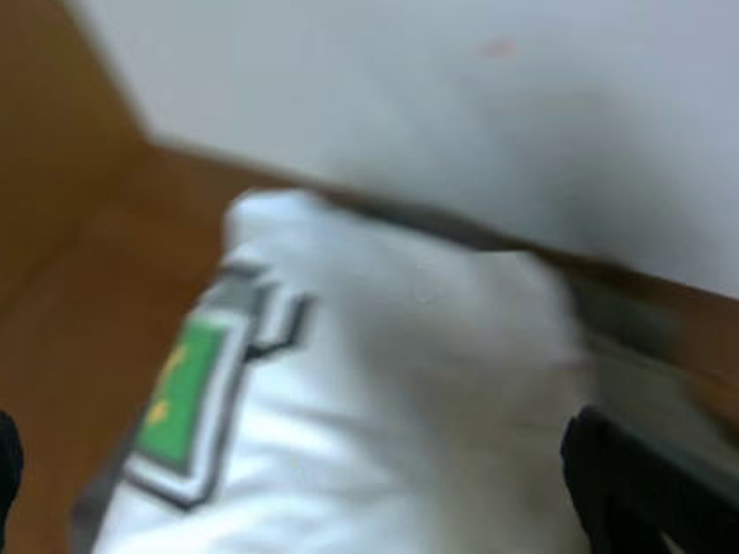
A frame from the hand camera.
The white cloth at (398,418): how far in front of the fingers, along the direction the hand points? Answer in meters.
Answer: Approx. 0.116m.
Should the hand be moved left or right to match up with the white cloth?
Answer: Right.
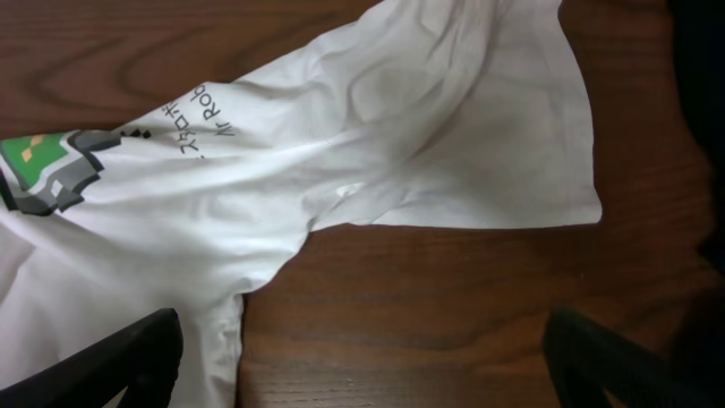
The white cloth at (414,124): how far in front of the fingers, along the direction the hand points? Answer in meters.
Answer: Approx. 0.211m.
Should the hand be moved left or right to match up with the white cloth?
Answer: Right.
